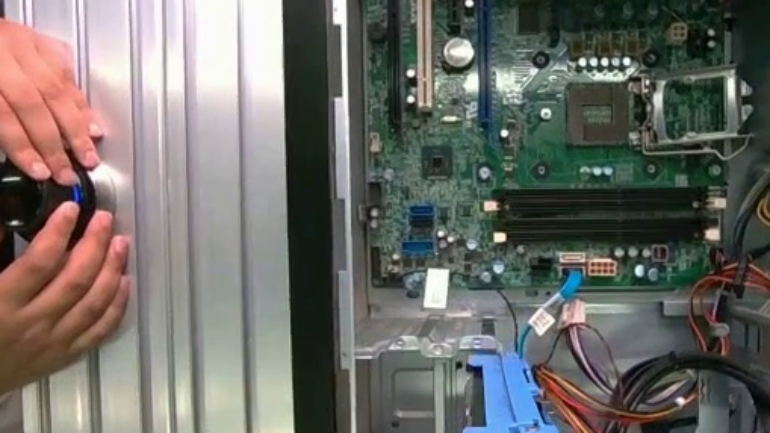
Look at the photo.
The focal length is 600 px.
If you faced the camera, which of your ears, left or right, would be nearer to the square chip at (598, 106)?
left

Once the photo is flipped left to right, which side of the frame holds the square chip at (598, 106), right or left?
left

